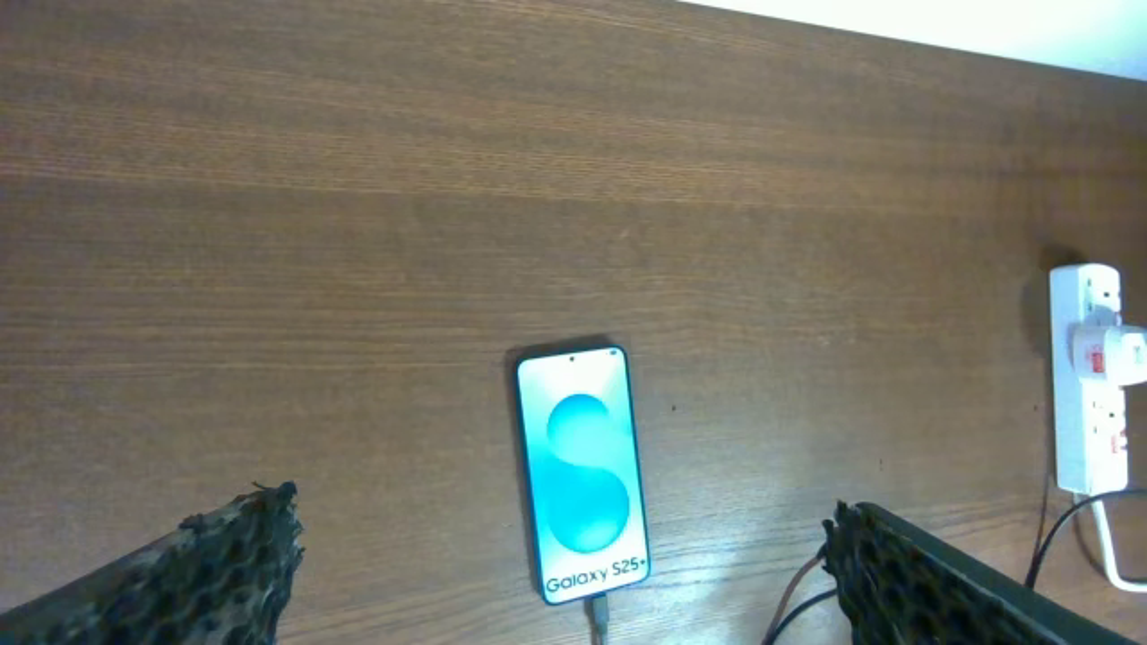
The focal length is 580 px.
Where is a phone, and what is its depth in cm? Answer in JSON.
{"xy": [576, 402], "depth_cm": 37.2}
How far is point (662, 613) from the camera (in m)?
0.397
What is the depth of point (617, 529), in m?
0.378
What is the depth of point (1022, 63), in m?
0.535
